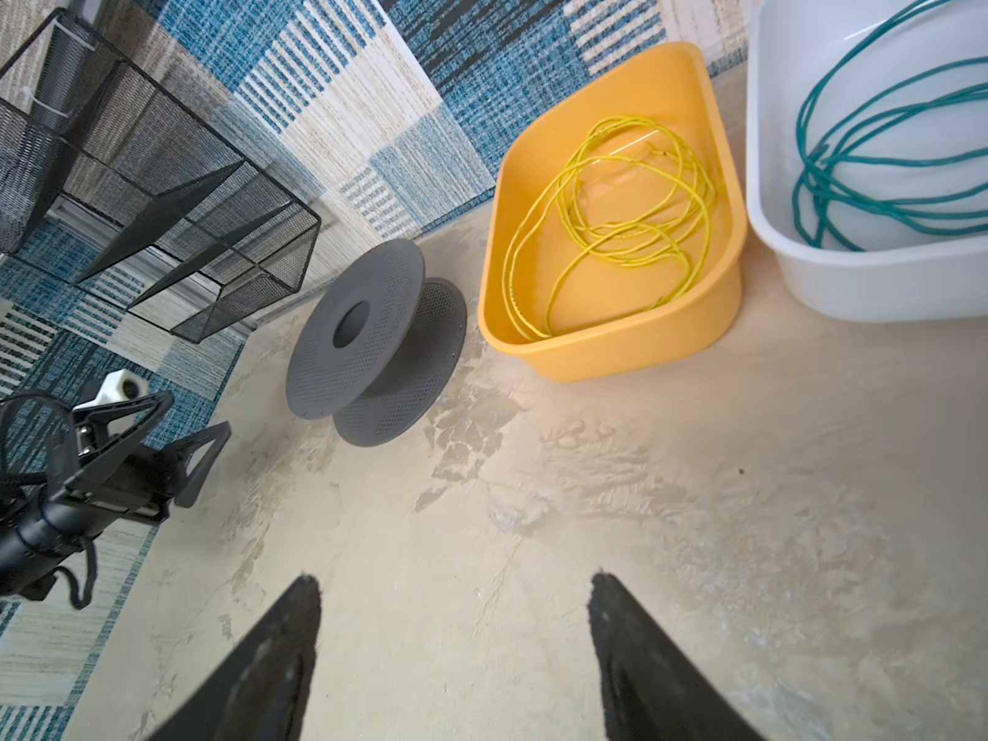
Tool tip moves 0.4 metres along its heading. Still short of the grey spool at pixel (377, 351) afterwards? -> No
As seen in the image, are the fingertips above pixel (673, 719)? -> Yes.
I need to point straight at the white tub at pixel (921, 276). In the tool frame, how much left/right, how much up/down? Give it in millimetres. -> The sideways and vertical offset from the gripper's axis to the white tub at pixel (921, 276) is 187 millimetres to the right and 43 millimetres up.
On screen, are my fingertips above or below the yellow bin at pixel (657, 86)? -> The fingertips appear below the yellow bin at pixel (657, 86) in the camera image.
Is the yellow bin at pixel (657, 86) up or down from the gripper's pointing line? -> In gripper coordinates, the vertical direction toward the yellow bin at pixel (657, 86) is up.
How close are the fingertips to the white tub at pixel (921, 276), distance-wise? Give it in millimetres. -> The white tub at pixel (921, 276) lies roughly 216 millimetres from the fingertips.
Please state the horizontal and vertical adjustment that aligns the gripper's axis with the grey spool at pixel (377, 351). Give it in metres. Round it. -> In the end effector's frame, pointing the fingers straight at the grey spool at pixel (377, 351) calls for a shift of 0.06 metres to the left and 0.06 metres down.
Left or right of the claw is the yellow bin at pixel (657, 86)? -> With respect to the fingers, the yellow bin at pixel (657, 86) is located on the right.
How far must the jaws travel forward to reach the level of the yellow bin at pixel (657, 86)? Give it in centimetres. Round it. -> The forward offset of the yellow bin at pixel (657, 86) from the gripper's fingertips along the approach axis is 33 centimetres.
